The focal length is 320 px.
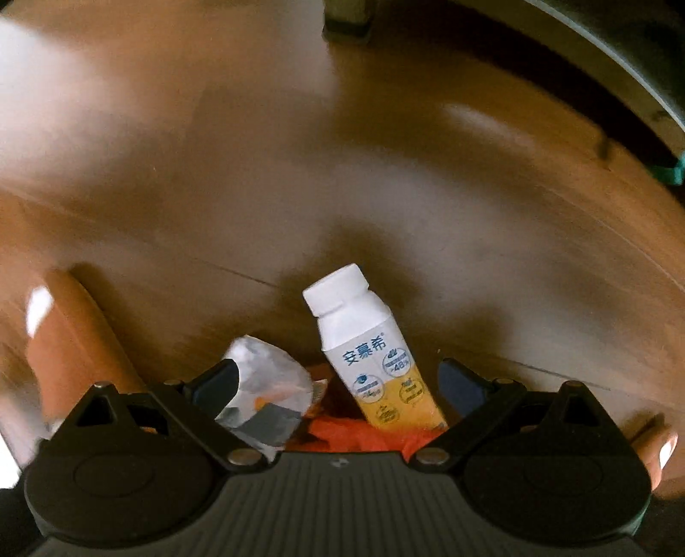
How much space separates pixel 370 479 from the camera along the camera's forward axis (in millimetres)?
54

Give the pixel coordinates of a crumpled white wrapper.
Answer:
(268, 396)

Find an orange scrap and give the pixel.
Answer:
(364,433)

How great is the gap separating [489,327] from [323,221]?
0.470ft

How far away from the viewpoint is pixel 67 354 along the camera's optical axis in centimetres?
19.3

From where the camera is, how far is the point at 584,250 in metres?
0.205

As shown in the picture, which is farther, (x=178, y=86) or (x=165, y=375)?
(x=165, y=375)

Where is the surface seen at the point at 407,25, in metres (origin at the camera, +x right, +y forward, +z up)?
(0.054, 0.183, 0.201)

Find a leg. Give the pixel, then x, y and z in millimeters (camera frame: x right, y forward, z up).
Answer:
(346,16), at (6, 162, 184)

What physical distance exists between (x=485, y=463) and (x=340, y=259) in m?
0.173

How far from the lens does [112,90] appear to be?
19.7 cm

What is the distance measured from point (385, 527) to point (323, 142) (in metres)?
0.213

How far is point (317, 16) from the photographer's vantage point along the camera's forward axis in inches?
7.22

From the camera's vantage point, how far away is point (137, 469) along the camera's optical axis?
0.048 m

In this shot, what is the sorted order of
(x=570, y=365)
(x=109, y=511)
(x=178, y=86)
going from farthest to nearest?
(x=570, y=365)
(x=178, y=86)
(x=109, y=511)

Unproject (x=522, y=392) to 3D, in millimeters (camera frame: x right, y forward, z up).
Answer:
(58, 84, -34)

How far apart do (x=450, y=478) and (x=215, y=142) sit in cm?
23.6

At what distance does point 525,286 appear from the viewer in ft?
0.698

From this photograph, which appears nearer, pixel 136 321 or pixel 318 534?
pixel 318 534

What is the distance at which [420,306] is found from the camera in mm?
218
